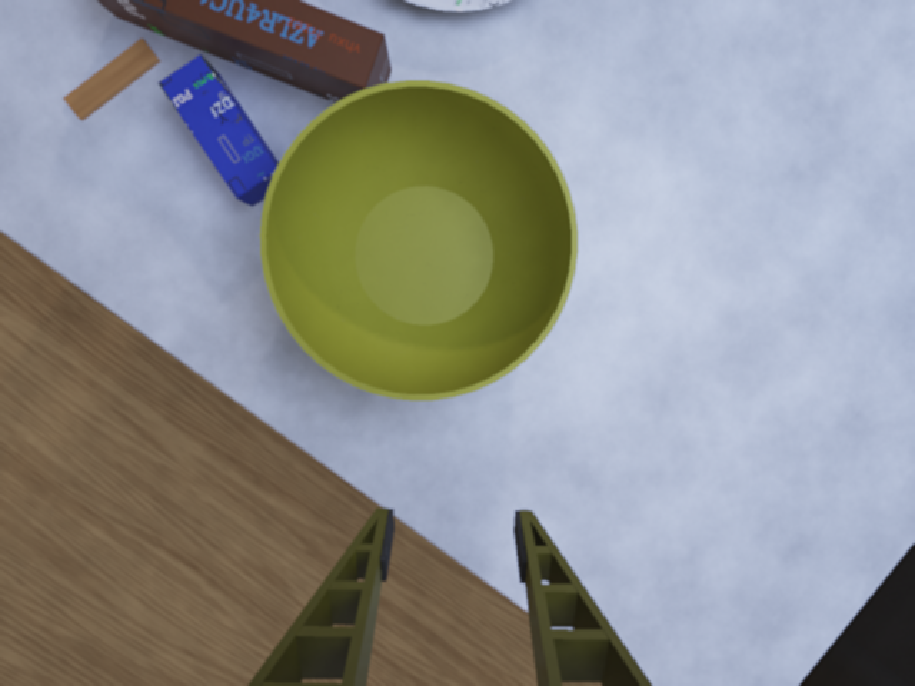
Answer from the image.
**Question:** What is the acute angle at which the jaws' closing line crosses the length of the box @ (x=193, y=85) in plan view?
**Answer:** 56°

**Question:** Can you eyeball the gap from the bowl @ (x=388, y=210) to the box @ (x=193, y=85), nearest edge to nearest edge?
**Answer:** 2.4 centimetres

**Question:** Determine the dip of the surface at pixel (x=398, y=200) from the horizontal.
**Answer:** 1°

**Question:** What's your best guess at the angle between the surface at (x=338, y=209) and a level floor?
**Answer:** 48°

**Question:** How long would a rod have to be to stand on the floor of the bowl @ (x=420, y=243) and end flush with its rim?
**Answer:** 7.5 centimetres

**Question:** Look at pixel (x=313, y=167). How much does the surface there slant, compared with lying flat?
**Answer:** 74°

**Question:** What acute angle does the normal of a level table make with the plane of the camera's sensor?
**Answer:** 86°

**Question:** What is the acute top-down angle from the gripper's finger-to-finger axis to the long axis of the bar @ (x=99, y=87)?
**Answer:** 37°

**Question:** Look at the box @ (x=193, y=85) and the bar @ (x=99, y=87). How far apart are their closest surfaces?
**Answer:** 2.8 centimetres

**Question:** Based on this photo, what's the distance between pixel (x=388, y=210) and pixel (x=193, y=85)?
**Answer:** 14.0 centimetres

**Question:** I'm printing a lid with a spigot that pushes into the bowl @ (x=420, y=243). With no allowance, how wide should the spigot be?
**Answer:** 17.0 centimetres

